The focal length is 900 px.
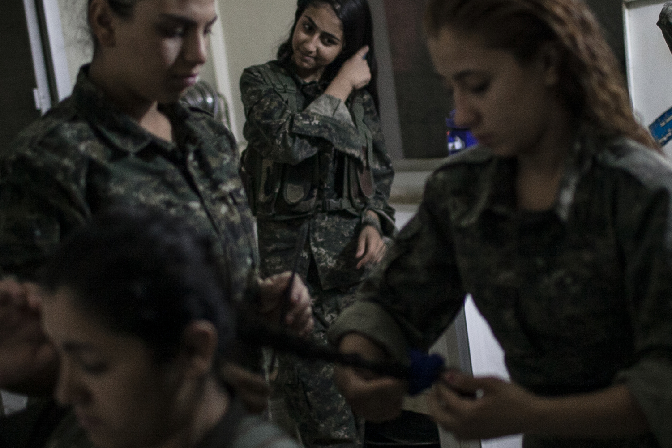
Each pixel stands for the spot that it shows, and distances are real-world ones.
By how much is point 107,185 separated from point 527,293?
61cm

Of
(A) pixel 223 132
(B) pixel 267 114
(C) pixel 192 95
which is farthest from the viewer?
(C) pixel 192 95

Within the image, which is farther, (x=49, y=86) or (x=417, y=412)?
(x=49, y=86)

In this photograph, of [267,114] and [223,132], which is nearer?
[223,132]

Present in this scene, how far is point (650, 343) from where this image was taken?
96 centimetres

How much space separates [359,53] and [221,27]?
1824mm

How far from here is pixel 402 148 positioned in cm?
406

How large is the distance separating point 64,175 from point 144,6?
0.26m

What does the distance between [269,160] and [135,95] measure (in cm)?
130

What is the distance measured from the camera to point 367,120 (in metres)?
2.76

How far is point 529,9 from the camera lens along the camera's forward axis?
1.01m

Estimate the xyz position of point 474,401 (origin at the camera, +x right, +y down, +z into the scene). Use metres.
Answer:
(0.16, 0.20, 1.01)

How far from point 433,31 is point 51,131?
22.6 inches

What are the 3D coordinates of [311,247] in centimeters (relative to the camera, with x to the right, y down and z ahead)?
(-7, 7, 267)

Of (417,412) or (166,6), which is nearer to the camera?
(166,6)

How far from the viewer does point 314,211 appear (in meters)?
2.70

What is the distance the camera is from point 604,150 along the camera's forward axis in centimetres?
104

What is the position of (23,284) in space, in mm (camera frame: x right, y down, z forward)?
(-383, 75, 1137)

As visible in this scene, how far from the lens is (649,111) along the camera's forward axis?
117 inches

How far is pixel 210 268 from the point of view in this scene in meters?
1.02

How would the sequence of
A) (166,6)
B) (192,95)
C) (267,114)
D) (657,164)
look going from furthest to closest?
1. (192,95)
2. (267,114)
3. (166,6)
4. (657,164)

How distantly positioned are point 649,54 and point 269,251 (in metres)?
1.43

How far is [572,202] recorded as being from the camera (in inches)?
40.8
